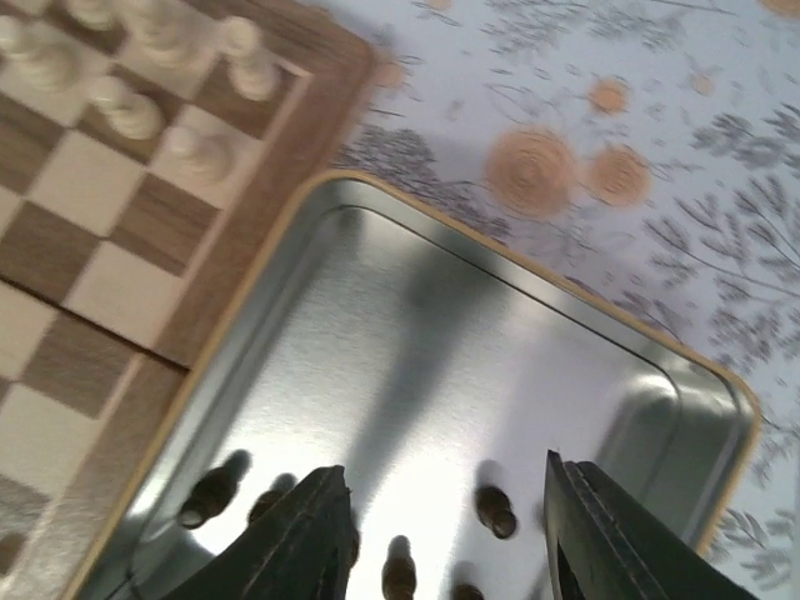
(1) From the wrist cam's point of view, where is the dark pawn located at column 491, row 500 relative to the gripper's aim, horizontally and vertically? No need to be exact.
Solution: About 1 centimeter to the right and 9 centimeters down.
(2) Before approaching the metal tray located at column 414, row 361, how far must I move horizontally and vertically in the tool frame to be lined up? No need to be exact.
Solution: The sideways and vertical offset from the gripper's axis to the metal tray located at column 414, row 361 is 2 centimeters to the left and 5 centimeters down.
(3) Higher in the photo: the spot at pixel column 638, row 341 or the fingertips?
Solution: In the photo, the spot at pixel column 638, row 341 appears higher than the fingertips.
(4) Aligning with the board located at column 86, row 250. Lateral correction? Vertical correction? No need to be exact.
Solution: Go 14 centimeters to the left and 1 centimeter up.
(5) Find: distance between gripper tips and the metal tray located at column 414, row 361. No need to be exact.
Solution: About 13 centimeters straight-line.
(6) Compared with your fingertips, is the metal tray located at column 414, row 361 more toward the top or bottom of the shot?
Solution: The metal tray located at column 414, row 361 is closer to the top edge than the fingertips.
